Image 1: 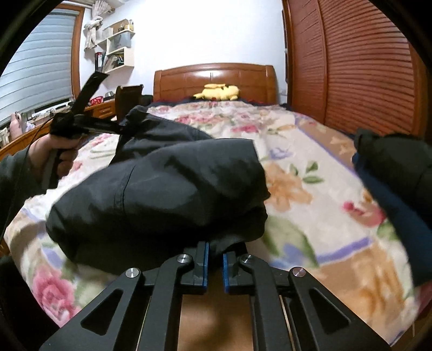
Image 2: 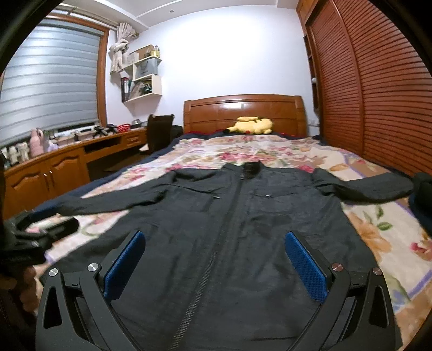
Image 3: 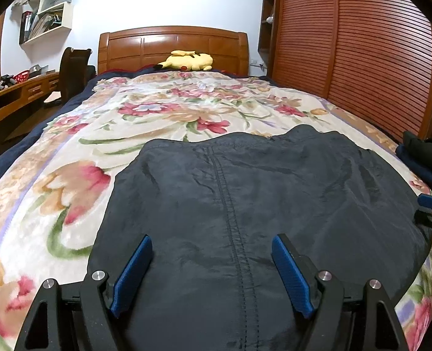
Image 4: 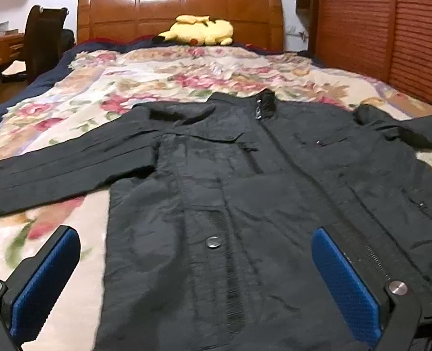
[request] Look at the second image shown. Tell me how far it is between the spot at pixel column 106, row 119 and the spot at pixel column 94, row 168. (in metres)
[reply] around 0.825 m
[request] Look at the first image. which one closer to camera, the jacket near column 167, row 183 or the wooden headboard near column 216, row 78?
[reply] the jacket
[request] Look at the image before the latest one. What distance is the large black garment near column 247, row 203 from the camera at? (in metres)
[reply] around 0.152 m
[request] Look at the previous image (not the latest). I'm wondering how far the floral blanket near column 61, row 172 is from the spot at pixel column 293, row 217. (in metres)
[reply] around 0.326 m
